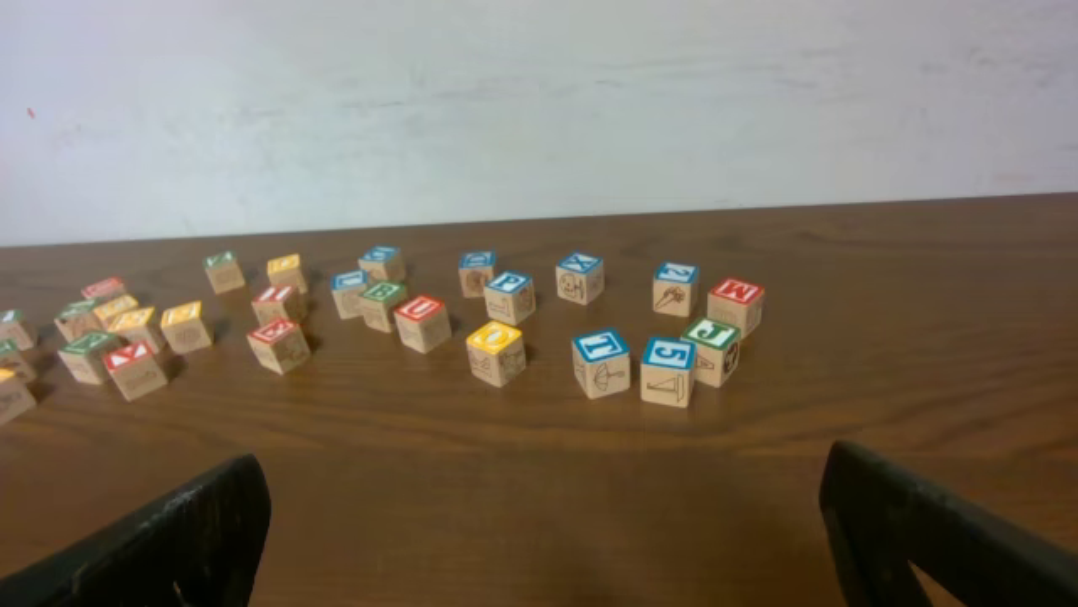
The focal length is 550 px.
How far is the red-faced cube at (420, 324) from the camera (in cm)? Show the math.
Real size ≈ 3.9 cm
Edge pixels: (401, 335), (446, 312)
Size in pixels = √((446 − 401)² + (335 − 312)²) = 51 px
Depth = focal length × real size / size in pixels = 550 × 3.9 / 51 = 42.1 cm
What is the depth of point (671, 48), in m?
0.53
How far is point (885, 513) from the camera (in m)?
0.08
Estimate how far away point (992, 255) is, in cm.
45.2
